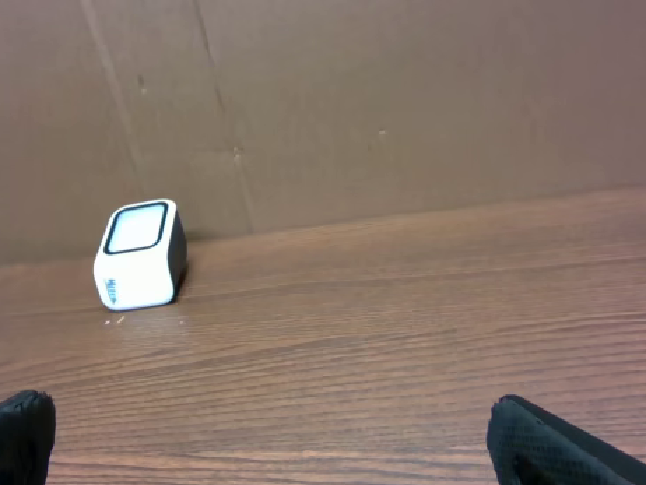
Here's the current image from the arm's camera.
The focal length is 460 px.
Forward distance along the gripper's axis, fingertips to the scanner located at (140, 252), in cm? 39.1
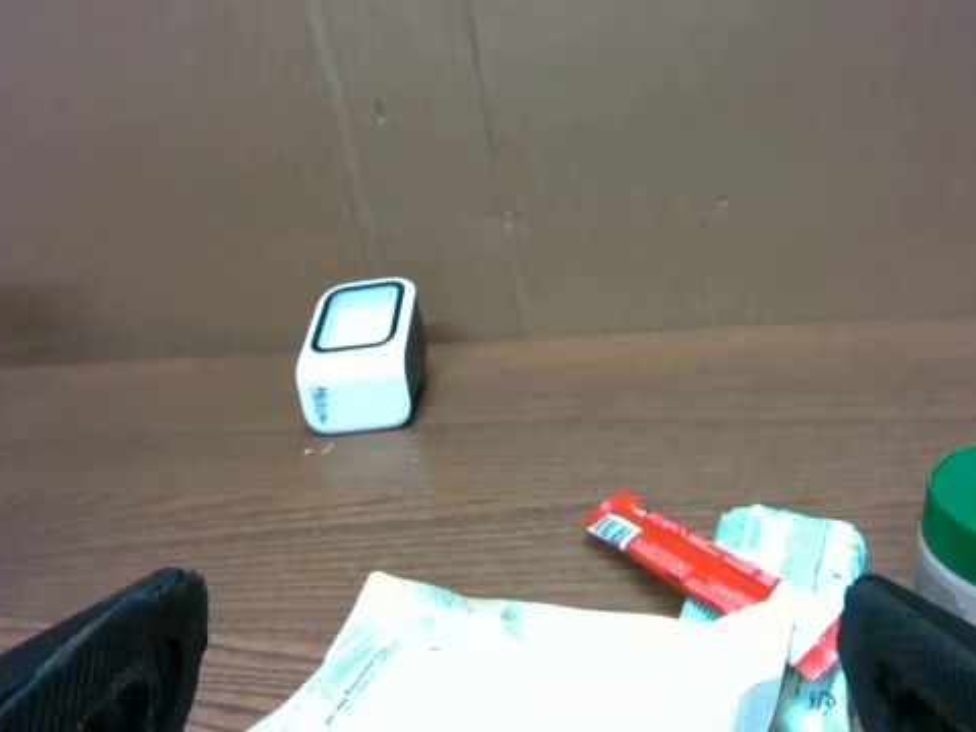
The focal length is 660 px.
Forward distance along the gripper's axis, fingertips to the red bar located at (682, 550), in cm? 18.4
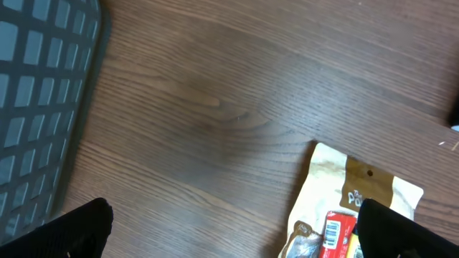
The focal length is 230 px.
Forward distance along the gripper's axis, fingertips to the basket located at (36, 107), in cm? 12.7
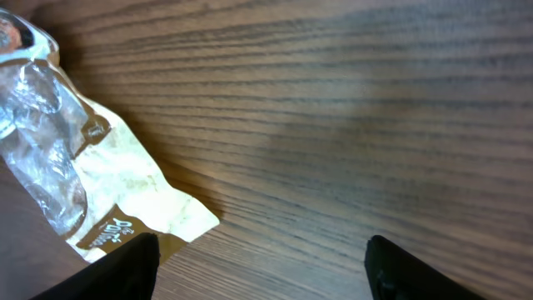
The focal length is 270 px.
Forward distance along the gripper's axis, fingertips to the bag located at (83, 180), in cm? 10.0
